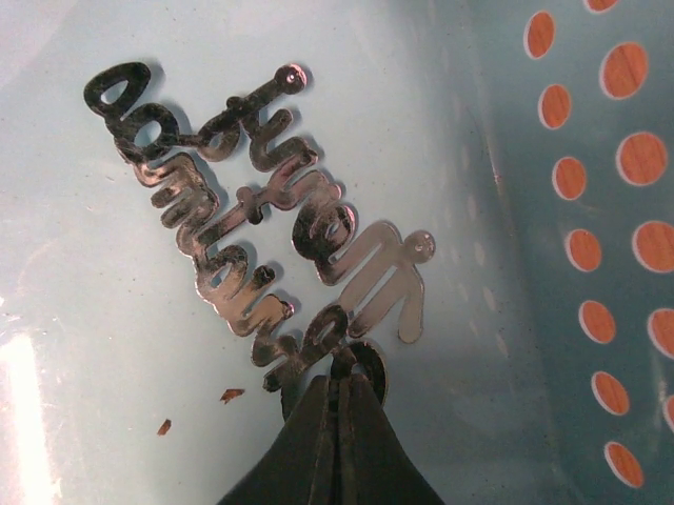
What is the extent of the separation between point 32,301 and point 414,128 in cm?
9.3

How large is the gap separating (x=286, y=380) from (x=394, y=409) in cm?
2.6

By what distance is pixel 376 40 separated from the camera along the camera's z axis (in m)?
0.10

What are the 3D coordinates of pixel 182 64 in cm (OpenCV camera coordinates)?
(-3.4, -4.1, 9.1)

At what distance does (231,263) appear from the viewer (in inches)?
3.61

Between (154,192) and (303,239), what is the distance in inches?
1.36

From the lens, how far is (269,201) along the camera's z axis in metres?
0.09

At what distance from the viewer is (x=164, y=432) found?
9.0 cm

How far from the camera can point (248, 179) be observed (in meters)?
0.09

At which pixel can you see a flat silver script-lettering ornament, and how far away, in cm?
(371,282), 9.5 cm

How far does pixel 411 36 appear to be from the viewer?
0.10 m

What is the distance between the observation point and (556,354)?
0.09 meters

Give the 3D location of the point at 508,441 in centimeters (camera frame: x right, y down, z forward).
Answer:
(4.1, 4.6, 9.8)

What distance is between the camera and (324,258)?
0.310 feet

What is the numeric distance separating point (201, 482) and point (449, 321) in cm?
6.7
